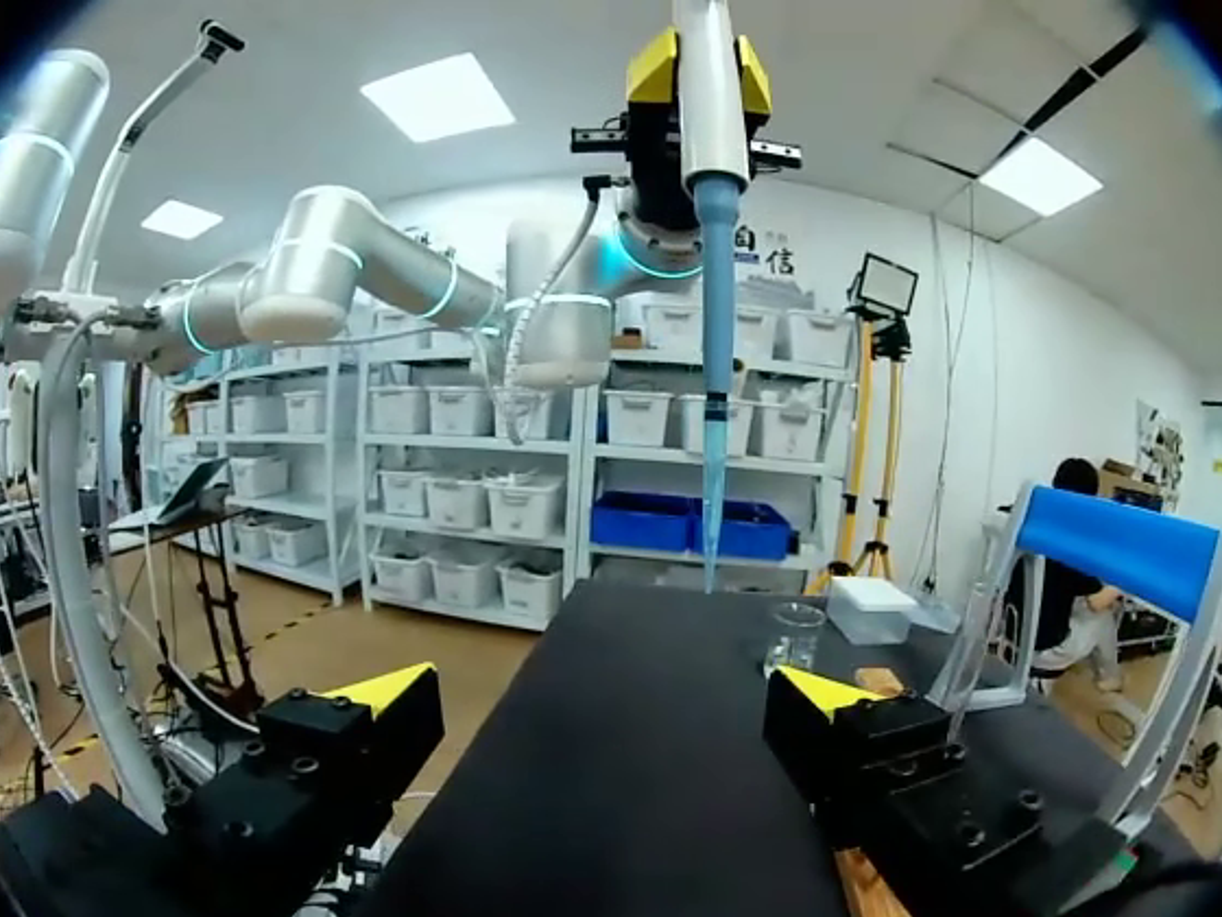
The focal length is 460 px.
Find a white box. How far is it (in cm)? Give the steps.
Location: (638, 413)
Opposite edges: (608, 417), (667, 419)
Apparent span = √((667 - 608)² + (419 - 417)²) = 59 px
Real span ≈ 25.1 cm
Distance from the camera = focal length × real span / apparent span = 460 × 25.1 / 59 = 195.7 cm
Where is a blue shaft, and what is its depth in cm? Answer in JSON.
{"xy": [716, 191], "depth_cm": 13.0}
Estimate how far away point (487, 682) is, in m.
1.768
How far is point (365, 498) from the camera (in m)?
2.220
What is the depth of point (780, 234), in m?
2.129
